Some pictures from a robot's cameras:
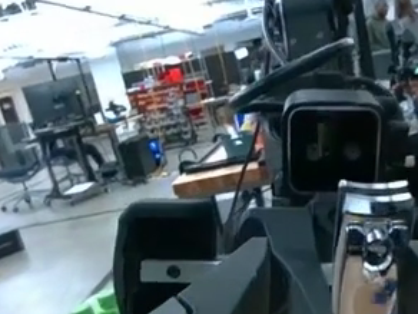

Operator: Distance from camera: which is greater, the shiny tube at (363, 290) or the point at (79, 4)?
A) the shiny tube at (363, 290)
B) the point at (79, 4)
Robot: B
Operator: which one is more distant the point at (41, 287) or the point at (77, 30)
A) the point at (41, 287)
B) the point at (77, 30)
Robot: B
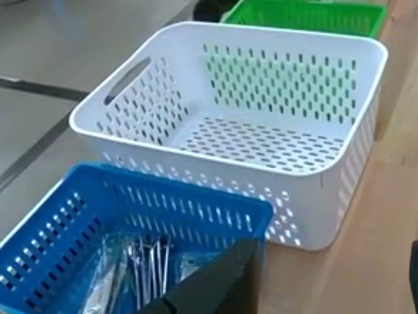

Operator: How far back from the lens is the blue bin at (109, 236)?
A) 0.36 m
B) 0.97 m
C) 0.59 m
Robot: A
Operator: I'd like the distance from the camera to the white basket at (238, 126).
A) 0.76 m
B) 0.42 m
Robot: B
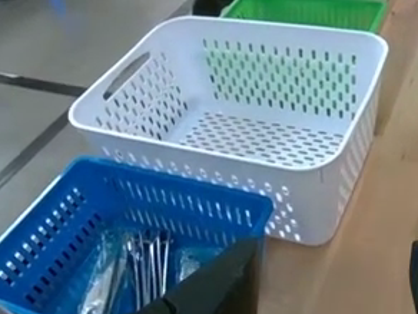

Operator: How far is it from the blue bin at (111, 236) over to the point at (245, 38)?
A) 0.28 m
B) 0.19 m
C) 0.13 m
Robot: B
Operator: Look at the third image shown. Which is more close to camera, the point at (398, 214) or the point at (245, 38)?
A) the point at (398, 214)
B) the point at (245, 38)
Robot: A
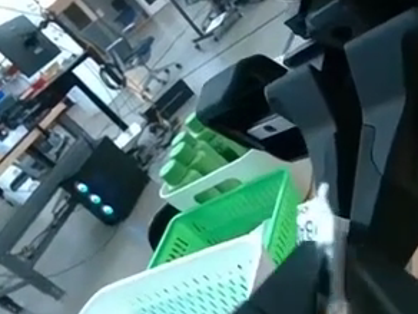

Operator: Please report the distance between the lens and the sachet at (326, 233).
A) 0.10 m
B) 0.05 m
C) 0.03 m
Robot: A
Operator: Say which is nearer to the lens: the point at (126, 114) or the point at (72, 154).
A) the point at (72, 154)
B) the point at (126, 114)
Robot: A
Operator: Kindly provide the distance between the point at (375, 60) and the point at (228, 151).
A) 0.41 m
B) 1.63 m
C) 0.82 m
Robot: A
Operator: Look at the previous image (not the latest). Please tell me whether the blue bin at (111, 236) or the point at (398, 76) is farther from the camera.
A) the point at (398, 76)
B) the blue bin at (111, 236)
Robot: A
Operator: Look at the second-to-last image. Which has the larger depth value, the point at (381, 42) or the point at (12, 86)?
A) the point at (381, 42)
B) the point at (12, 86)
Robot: B
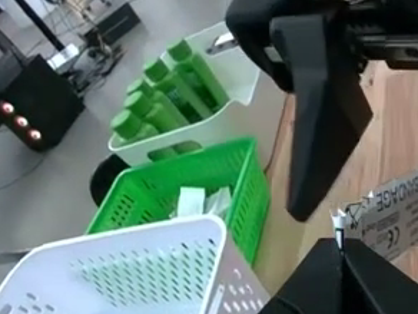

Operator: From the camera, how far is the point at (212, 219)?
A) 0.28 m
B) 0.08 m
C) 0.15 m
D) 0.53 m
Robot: A
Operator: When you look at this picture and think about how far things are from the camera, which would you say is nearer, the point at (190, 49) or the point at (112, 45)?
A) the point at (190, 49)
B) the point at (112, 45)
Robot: A
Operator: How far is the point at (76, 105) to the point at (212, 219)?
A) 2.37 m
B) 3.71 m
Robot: B
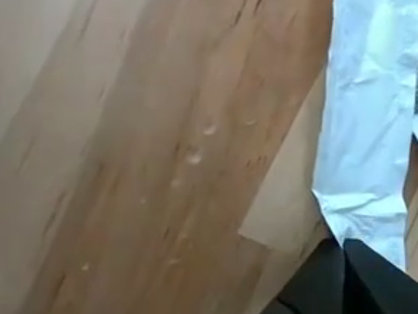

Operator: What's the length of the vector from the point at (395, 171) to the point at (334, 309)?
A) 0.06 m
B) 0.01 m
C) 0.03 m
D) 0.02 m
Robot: C
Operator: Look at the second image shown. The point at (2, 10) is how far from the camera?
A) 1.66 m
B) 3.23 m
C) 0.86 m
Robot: B
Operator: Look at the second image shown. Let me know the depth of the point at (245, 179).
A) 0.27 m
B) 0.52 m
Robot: A
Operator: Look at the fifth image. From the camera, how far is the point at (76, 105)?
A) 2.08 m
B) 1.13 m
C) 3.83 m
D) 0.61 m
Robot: C
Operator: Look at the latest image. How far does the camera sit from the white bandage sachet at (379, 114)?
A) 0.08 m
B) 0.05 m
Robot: A
